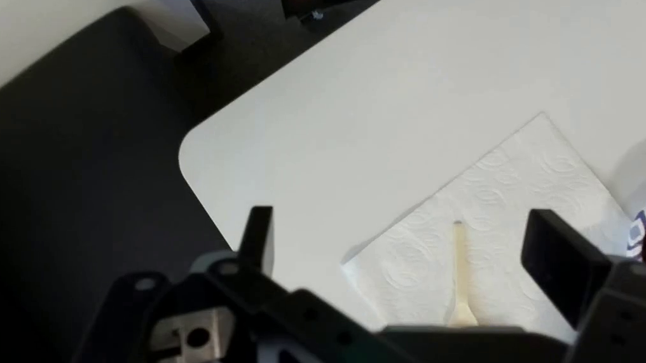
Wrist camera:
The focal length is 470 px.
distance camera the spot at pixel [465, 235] 0.526 m
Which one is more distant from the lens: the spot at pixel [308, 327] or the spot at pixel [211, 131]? The spot at pixel [211, 131]
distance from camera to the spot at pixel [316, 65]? 0.519 m
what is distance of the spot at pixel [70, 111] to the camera 0.778 m
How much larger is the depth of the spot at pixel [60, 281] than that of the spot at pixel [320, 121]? 0.296 m
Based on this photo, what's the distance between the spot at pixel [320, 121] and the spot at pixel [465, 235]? 0.206 m
